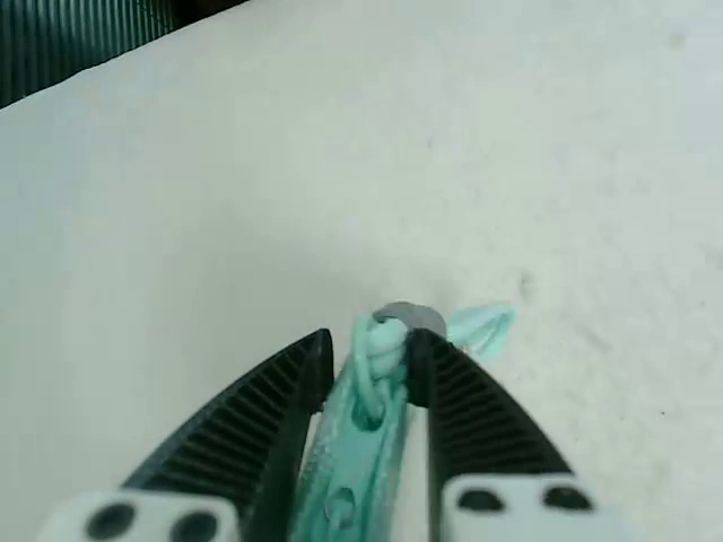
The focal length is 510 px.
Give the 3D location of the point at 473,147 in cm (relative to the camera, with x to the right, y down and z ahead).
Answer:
(6.8, -6.7, 29.3)

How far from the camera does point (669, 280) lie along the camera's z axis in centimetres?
25.4

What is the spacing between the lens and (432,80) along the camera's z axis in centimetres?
30.1

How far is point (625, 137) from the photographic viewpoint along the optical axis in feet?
0.874

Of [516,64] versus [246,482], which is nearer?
[246,482]

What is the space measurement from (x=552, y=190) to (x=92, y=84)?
35.5 cm

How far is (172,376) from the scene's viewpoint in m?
0.358

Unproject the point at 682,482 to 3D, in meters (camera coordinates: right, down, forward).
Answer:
(0.157, 0.105, 0.245)

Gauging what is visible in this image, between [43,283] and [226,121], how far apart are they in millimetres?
205

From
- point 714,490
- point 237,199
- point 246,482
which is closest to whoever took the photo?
point 246,482

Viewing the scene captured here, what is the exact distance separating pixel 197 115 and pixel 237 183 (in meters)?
0.062

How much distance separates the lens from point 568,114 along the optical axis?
276 millimetres

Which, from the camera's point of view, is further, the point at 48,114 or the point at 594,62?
the point at 48,114

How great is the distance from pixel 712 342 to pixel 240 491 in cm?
24.9

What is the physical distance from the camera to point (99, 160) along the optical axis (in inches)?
15.66

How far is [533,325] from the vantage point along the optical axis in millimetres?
276

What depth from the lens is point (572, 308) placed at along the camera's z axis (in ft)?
0.884

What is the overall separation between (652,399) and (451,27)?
227mm

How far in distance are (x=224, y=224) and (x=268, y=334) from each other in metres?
0.083

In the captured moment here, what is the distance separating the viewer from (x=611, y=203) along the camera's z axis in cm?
26.6

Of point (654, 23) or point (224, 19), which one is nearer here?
point (654, 23)

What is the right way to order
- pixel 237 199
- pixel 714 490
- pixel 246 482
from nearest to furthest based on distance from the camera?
pixel 246 482
pixel 714 490
pixel 237 199

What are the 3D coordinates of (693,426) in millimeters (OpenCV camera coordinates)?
(162, 78, 245)
